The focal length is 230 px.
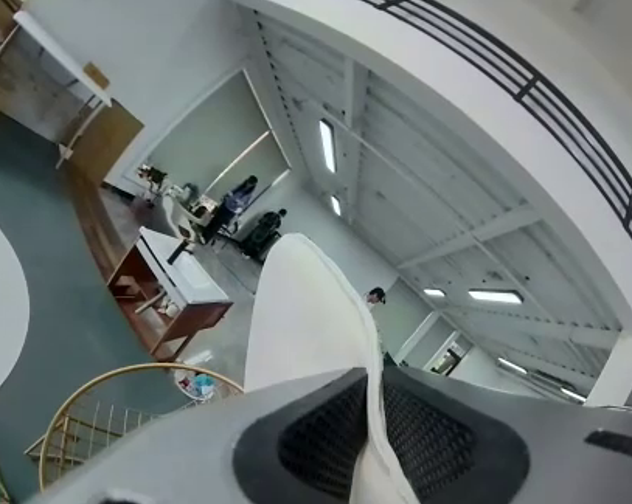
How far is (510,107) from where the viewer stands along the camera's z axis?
107.4 cm

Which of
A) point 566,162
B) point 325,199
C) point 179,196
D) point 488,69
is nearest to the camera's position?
point 566,162

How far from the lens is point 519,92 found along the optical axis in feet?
4.078

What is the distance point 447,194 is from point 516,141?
1304 millimetres

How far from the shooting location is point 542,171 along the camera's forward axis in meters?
0.989

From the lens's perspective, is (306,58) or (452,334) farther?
(452,334)

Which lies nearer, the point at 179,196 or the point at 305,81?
the point at 305,81

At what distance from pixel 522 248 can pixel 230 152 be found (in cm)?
502.0

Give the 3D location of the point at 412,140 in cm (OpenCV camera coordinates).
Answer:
(94.9, -117.3, 213.4)

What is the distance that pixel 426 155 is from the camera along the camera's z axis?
2.142 m

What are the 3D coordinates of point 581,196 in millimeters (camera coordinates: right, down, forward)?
(1717, -393, 910)

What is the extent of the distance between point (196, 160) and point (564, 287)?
5.651 meters

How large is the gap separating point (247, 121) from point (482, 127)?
414.1 cm

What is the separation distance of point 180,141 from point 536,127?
440.1 cm

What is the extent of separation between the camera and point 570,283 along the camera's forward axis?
1469mm

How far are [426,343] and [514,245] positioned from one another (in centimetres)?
334.8

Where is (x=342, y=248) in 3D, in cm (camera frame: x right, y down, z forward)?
(57.5, -7.0, 516.5)

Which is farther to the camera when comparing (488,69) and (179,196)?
(179,196)

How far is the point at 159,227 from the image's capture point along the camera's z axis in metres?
3.112

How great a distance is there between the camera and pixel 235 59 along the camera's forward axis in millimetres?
2796

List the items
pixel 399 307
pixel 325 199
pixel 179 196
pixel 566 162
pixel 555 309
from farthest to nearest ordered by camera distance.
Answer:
pixel 325 199, pixel 399 307, pixel 179 196, pixel 555 309, pixel 566 162

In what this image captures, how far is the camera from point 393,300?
480.0 cm

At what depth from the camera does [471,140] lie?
1238mm
